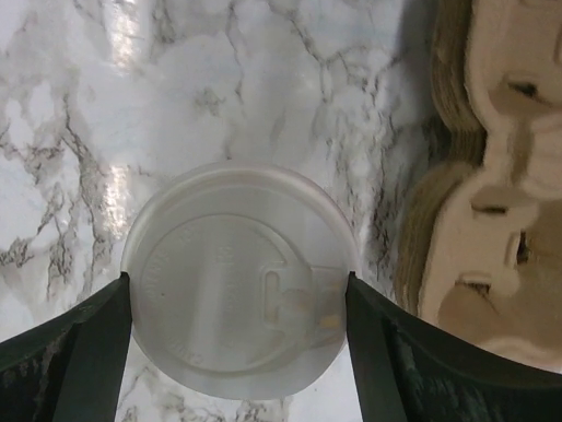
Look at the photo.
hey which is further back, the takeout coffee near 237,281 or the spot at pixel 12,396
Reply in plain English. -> It would be the takeout coffee near 237,281.
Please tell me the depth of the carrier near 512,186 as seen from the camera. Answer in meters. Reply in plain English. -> About 0.202 m from the camera.
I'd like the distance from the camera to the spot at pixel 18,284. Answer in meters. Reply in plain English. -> About 0.257 m from the camera.
